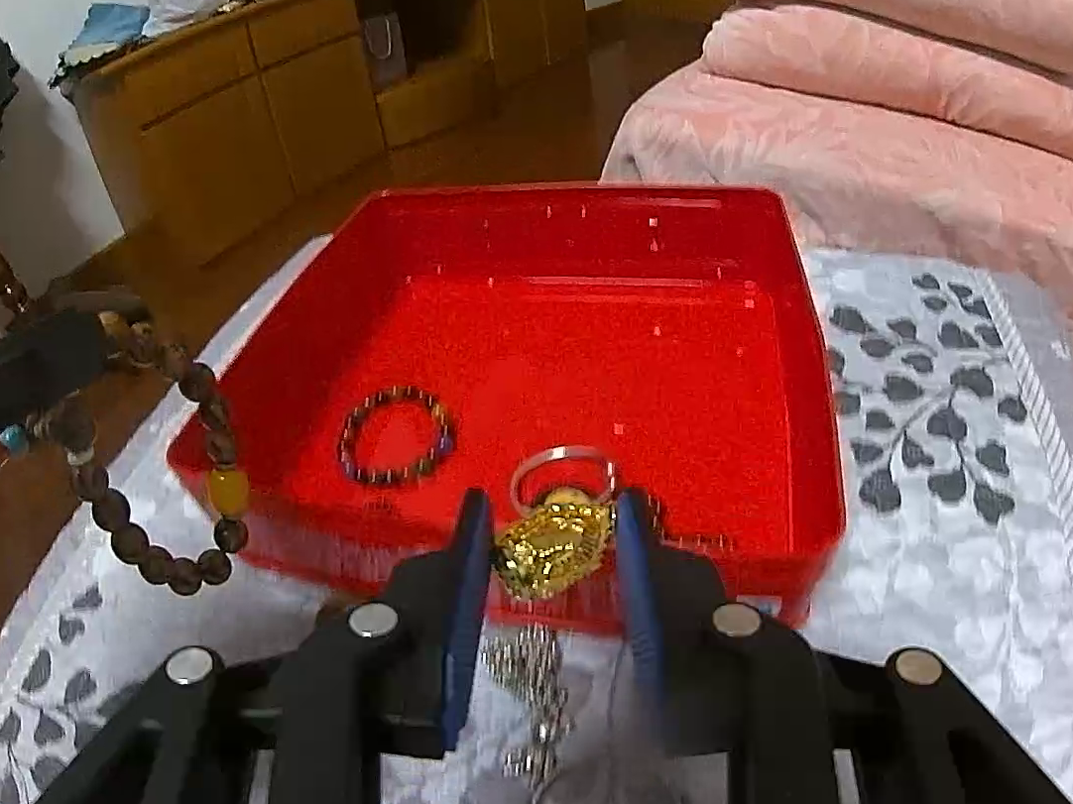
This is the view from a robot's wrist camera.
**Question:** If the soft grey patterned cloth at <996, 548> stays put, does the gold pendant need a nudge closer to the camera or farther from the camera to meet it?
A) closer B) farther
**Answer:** B

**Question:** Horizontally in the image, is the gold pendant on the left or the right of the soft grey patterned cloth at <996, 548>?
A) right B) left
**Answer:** B

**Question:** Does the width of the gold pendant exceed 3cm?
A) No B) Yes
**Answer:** A

